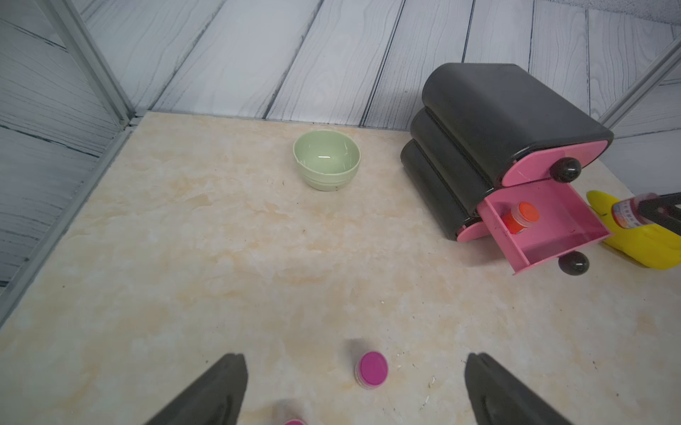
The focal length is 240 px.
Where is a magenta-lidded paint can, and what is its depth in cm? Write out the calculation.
Pixel: (372, 365)
Opposite edges: (355, 370), (388, 370)
Apparent size = 388 - 355 = 33 px
Real size ≈ 3.5 cm
Distance from the camera = focal length · real size / apparent size = 240 · 3.5 / 33 = 25.5 cm
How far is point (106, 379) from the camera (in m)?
0.238
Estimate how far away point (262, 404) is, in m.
0.245
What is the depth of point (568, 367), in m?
0.309
